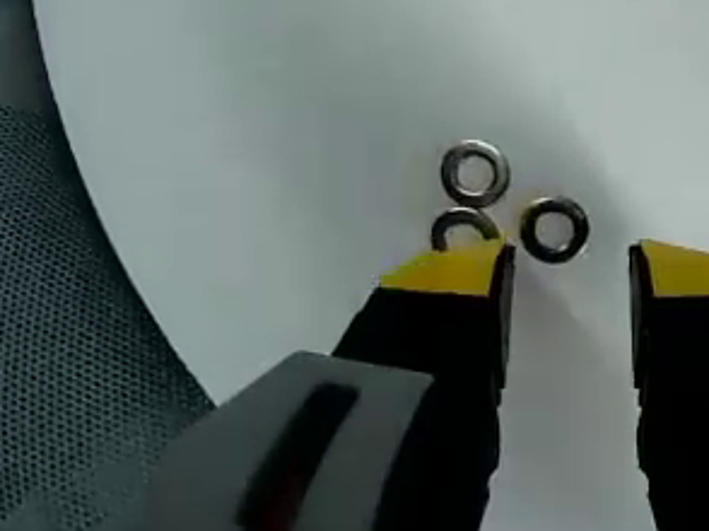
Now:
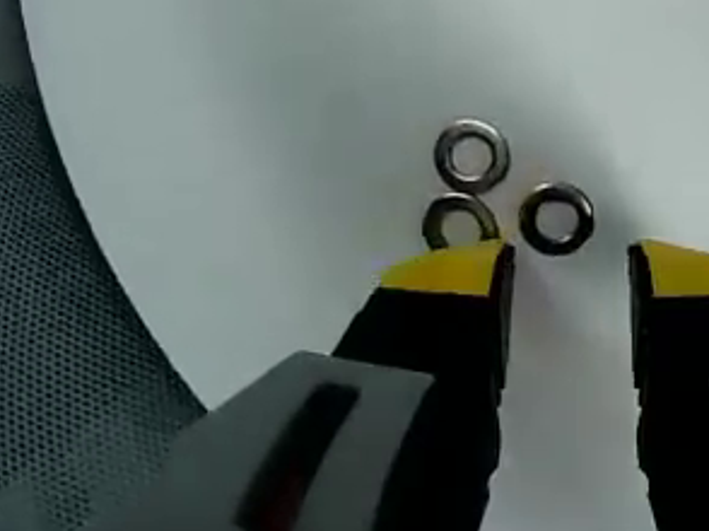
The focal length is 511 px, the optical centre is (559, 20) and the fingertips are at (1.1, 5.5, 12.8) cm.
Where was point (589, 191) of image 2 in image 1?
[583, 203]
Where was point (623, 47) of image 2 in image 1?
[612, 68]
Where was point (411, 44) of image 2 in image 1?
[413, 69]
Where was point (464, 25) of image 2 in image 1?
[463, 51]
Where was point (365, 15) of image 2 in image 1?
[368, 42]
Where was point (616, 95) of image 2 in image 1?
[607, 113]
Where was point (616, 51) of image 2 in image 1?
[605, 73]
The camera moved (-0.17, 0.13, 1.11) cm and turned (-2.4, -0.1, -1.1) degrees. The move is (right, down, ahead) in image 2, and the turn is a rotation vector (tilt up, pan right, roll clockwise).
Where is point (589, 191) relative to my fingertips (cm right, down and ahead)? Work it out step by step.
In image 1: (583, 203)
Lens distortion: too large to triangulate
Depth: about 12.8 cm
Right of the camera: about 0.8 cm
Down from the camera: about 4.5 cm
From the fingertips = (right, down, depth) - fingertips = (0.8, 4.5, 12.8) - (1.1, 5.5, 12.8) = (-0.3, -1.0, 0.0) cm
Would closing now pinch that exact spot? maybe
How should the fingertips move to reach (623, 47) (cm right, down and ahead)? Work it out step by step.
In image 1: (612, 68)
Lens distortion: small
With the camera's turn undone = (612, 68) rotated by (2.4, 0.1, 1.1) degrees = (612, 47)
Disparity in x = 612 - 623 = -11 px
Pixels from centre = 612 - 559 = 53 px
Depth = (focal length * move right - pixels from centre * move ahead) / disparity = (511 * (-0.17) - 53 * 1.11) / (-11) = (-86.87 - 58.83) / (-11) = -145.7 / (-11) = 13.2 cm
Right of the camera = (x - centre x) * depth / focal length = (623 - 559) * 13.2 / 511 = 1.7 cm
Down from the camera = (y - centre y) * depth / focal length = (47 - 20) * 13.2 / 511 = 0.7 cm
From the fingertips = (right, down, depth) - fingertips = (1.7, 0.7, 13.2) - (1.1, 5.5, 12.8) = (0.6, -4.8, 0.4) cm
Would closing now pinch that exact spot? no
